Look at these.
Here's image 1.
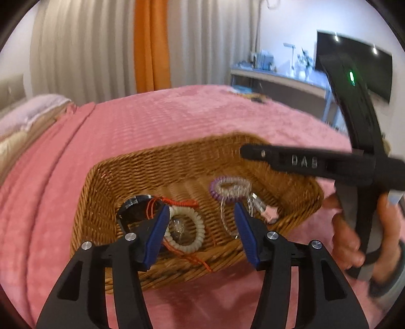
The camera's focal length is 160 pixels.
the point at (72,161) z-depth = 12.2 inches
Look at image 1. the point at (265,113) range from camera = 23.4 inches
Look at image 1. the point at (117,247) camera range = 2.5 inches
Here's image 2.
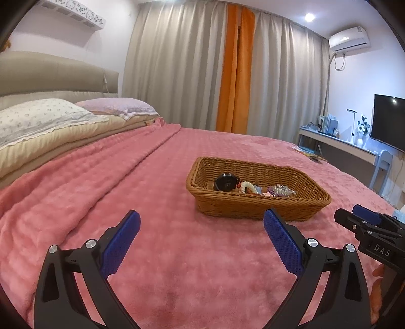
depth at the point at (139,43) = 63.1 inches
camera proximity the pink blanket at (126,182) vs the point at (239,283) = The point at (239,283)
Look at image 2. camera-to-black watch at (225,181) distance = 12.3 inches
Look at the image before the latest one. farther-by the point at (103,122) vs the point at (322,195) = 15.8 inches
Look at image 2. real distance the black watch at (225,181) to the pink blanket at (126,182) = 9.1 inches
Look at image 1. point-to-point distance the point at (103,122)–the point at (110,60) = 51.9 inches
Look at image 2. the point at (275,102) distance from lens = 74.3 inches
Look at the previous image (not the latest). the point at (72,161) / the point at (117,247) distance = 15.7 inches
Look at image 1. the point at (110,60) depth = 46.7 inches
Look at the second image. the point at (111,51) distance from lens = 50.5 inches
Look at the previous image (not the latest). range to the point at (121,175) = 8.6 inches
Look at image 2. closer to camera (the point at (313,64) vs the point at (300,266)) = The point at (300,266)
